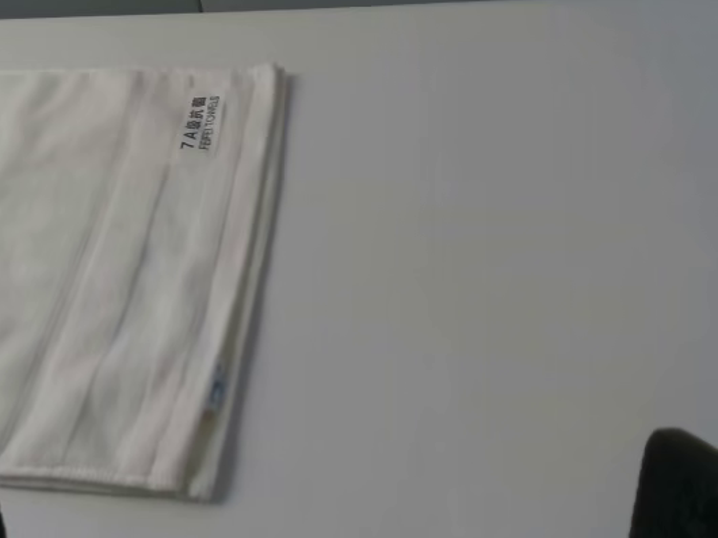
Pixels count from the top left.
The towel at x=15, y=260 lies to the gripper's left.
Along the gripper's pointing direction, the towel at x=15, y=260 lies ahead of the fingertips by 37.5 cm.
